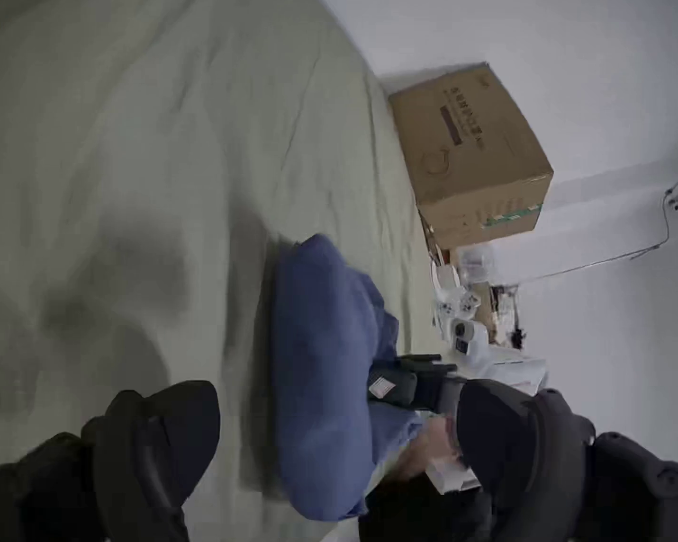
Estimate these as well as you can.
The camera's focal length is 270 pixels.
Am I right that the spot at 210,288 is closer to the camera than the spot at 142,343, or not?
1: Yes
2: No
2
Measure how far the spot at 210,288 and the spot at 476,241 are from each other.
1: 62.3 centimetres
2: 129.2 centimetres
2
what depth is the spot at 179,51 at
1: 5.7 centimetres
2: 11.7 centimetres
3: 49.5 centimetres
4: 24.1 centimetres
2
